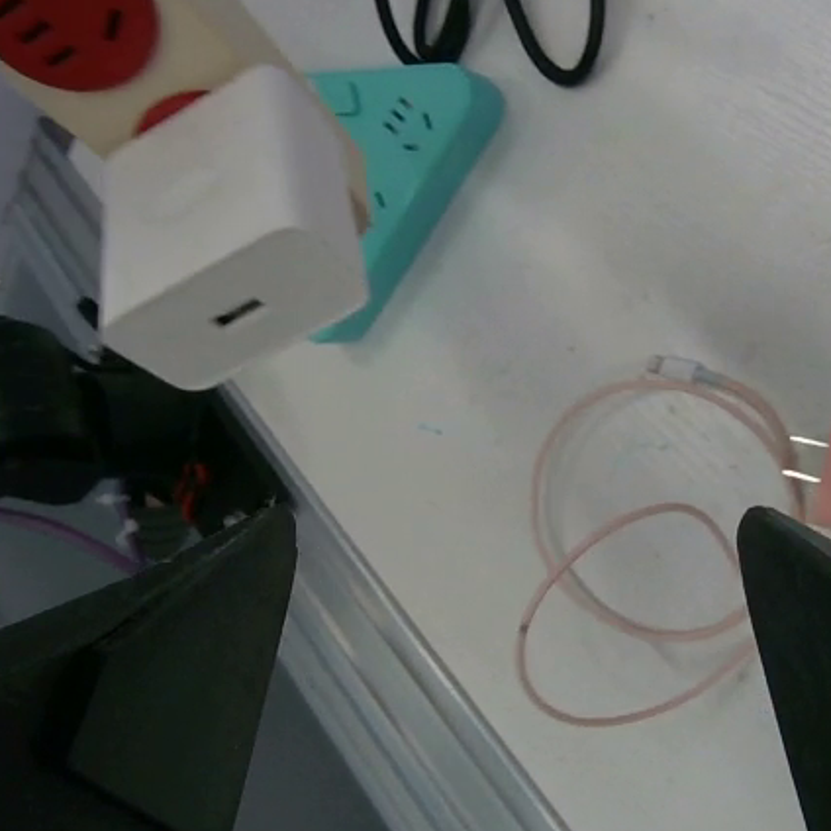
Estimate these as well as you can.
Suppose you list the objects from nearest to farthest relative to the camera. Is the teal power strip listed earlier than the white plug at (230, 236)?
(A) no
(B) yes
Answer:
A
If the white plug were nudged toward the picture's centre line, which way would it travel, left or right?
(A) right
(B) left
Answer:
A
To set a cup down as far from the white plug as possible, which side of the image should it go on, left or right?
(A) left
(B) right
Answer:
B
